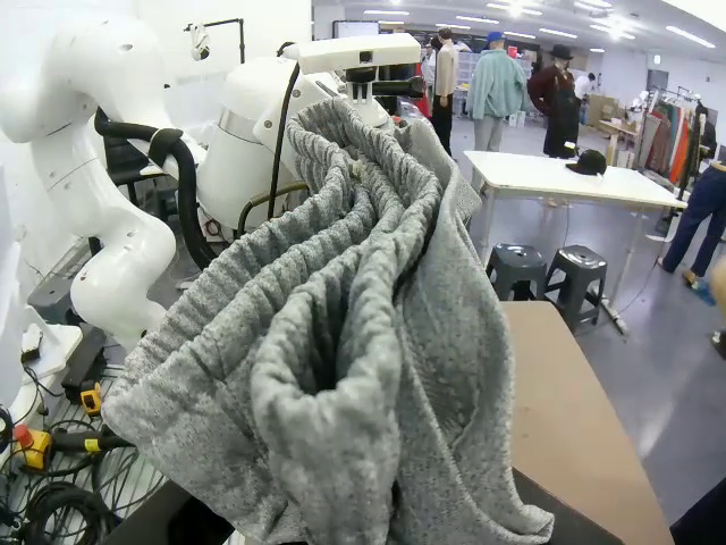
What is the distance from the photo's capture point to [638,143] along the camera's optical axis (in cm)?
376.3

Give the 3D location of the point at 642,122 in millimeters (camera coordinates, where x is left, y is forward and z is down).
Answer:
(-3106, 3593, -1803)

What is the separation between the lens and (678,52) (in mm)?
4123

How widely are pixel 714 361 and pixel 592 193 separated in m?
1.422

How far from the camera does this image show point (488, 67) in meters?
3.189

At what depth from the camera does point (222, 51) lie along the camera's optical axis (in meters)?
2.022

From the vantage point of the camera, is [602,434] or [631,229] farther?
[631,229]

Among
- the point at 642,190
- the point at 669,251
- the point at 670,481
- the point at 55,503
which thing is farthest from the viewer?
the point at 669,251

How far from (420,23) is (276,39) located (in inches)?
117.86

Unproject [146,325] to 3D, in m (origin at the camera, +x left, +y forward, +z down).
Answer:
(0.364, 0.624, 0.069)

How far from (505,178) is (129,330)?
159.5 cm

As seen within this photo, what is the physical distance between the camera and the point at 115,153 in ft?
7.613

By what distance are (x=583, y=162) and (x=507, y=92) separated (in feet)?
5.861

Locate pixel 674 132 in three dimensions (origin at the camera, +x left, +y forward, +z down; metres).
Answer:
(-3.436, 3.404, -1.678)

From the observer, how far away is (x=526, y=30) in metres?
4.934

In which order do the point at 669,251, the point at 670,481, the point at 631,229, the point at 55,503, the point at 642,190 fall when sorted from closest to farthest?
the point at 55,503
the point at 670,481
the point at 642,190
the point at 669,251
the point at 631,229

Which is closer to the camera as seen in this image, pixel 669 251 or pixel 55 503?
pixel 55 503

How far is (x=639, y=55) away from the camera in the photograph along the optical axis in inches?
178.49

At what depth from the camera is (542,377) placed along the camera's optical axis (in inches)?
27.10

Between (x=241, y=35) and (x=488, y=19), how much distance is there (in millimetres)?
4599

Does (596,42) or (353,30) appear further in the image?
(353,30)

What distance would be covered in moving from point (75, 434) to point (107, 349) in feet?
1.038

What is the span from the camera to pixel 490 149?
11.983ft
